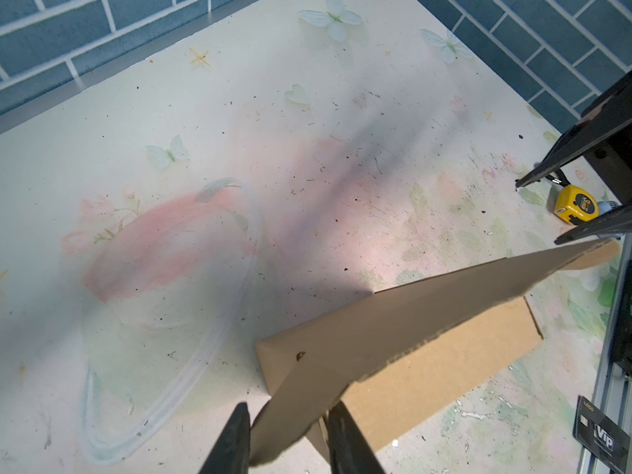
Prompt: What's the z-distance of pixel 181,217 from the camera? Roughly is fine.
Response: 28 cm

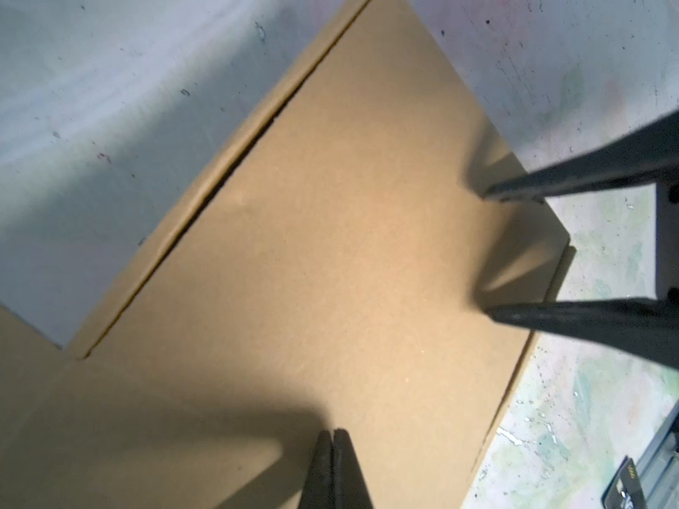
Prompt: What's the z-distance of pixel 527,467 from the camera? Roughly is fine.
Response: 21 cm

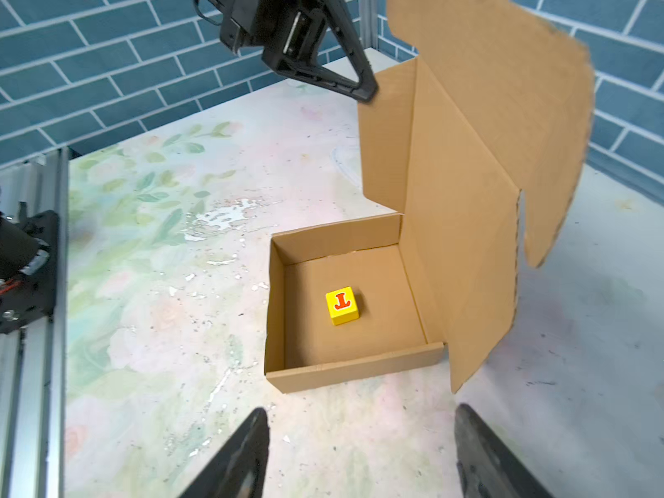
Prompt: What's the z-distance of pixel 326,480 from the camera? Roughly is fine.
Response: 23 cm

